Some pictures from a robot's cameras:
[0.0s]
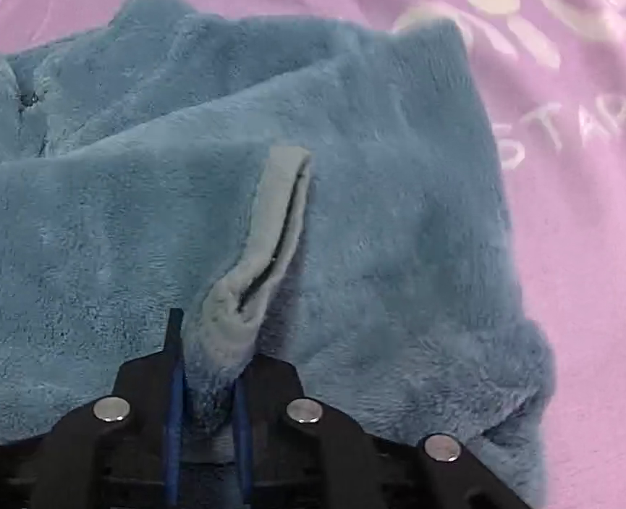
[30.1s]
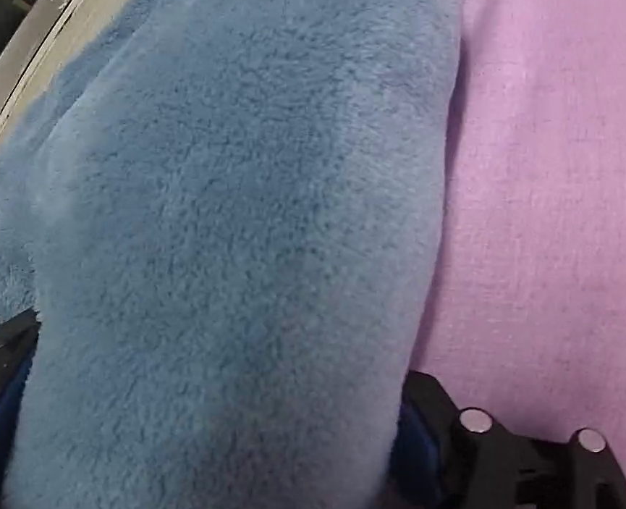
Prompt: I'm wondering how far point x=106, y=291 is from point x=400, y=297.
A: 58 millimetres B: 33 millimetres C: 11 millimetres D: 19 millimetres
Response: A

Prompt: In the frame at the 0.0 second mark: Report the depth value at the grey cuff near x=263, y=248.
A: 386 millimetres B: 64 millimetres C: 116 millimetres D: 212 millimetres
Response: C

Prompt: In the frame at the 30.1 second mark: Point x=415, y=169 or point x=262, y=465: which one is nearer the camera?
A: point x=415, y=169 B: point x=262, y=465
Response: B

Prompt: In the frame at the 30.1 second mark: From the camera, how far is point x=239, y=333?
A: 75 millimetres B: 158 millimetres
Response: A

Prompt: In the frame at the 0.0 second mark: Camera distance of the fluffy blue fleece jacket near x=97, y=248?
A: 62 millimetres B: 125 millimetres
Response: B

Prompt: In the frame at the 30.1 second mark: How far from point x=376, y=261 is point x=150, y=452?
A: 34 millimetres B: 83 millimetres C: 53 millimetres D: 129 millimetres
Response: C

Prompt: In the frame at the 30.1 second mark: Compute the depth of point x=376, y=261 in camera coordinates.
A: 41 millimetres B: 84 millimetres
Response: B

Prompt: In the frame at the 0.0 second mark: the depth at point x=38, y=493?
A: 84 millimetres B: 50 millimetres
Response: B

